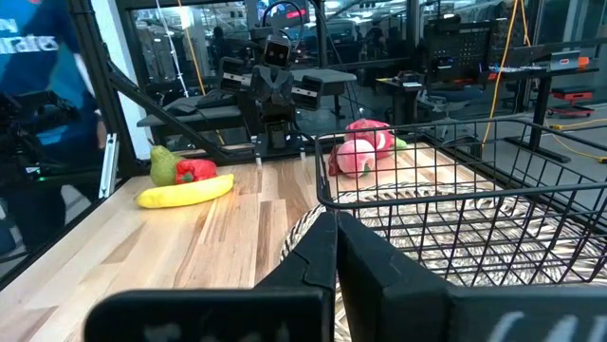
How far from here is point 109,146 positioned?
671 mm

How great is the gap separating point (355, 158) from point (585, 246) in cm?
32.7

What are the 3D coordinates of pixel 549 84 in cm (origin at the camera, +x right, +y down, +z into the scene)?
(211.4, -75.9, 266.6)

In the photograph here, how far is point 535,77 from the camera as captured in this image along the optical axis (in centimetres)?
242.1

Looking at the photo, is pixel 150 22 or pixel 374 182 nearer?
pixel 374 182

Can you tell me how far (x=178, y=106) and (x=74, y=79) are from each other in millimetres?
411

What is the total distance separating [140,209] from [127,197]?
0.289ft

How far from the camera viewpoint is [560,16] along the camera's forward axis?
306.7 centimetres

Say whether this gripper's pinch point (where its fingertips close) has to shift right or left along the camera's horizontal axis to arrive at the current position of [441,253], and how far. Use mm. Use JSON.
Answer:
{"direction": "right", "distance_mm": 149}

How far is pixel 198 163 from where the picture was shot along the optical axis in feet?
1.94

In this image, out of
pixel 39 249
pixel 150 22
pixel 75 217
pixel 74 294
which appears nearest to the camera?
pixel 74 294

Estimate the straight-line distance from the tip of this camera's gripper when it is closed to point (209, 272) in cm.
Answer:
31.6

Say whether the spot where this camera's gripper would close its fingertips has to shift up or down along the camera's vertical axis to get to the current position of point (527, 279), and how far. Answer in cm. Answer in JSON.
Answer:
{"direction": "down", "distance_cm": 9.6}

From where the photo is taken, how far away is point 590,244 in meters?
0.35

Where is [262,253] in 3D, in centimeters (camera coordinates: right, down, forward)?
(-6.2, 10.8, 40.1)

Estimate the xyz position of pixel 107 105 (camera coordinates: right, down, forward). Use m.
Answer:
(-0.440, -0.140, 0.660)

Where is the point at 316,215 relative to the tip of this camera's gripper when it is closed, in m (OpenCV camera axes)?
(0.000, 0.050, 0.362)

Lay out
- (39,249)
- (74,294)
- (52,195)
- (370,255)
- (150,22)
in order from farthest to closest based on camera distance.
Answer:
(150,22), (52,195), (39,249), (74,294), (370,255)

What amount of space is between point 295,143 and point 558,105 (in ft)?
14.06

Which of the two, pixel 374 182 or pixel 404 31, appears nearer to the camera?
pixel 374 182

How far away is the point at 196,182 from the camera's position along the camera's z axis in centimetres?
55.8

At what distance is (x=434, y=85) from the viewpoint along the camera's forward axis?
234.3 cm

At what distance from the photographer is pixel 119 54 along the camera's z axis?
3184 mm

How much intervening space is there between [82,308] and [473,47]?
2.69 m

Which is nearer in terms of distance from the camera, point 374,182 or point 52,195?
point 374,182

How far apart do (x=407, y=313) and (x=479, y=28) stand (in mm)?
2761

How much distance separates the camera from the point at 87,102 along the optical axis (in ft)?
2.27
